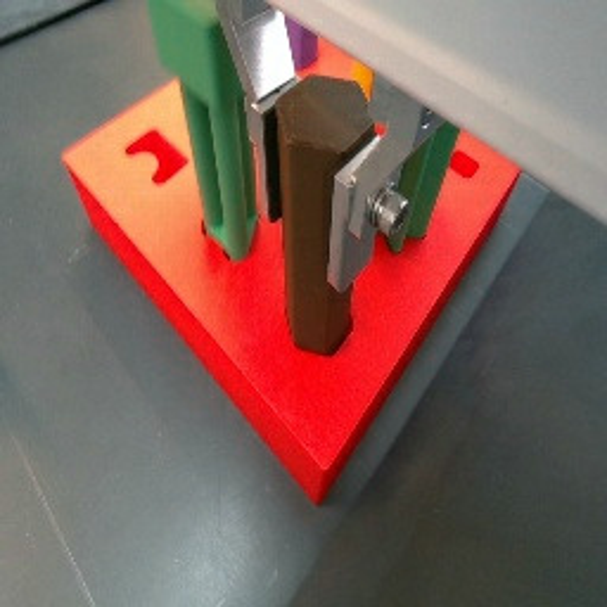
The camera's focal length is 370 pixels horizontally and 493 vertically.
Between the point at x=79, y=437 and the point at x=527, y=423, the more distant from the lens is the point at x=79, y=437.
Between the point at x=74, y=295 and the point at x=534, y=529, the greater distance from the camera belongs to the point at x=74, y=295.
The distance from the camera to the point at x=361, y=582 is 0.152 metres.
